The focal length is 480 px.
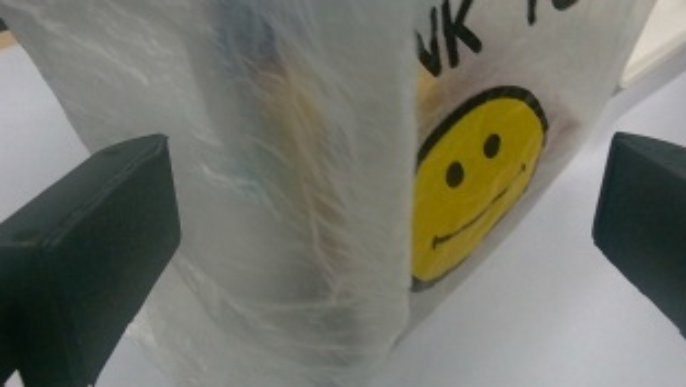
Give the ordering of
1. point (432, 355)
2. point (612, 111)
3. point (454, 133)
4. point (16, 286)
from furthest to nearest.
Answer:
1. point (612, 111)
2. point (432, 355)
3. point (454, 133)
4. point (16, 286)

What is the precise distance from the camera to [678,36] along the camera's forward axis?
0.419m

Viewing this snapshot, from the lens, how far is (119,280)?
0.251 feet

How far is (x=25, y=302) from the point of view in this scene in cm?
6.3

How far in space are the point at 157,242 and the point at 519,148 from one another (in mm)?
191

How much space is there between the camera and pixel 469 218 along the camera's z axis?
0.753 feet

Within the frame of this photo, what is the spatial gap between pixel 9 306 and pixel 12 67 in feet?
1.307

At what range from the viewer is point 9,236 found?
0.062 meters

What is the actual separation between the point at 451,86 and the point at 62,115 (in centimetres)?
29.8

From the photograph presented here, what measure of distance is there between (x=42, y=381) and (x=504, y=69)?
18.4cm

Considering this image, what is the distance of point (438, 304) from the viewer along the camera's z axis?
0.267m

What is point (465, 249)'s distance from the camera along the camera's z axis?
24.2 cm

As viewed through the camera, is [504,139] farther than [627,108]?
No

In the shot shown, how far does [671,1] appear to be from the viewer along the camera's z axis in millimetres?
457

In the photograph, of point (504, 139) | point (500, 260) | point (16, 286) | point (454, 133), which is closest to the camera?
point (16, 286)

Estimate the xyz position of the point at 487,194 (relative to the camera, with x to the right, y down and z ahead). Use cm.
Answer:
(7.0, 0.0, 23.1)

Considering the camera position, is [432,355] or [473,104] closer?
[473,104]

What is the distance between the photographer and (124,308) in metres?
0.078

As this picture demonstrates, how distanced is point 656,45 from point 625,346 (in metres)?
0.295

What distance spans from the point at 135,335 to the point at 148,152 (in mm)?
194

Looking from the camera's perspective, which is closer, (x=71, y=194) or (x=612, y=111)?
(x=71, y=194)

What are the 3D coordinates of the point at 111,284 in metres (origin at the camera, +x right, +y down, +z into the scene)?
(-0.035, 0.014, 0.074)

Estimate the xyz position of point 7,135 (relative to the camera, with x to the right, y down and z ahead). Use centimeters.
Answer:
(-23.2, -4.0, 33.3)
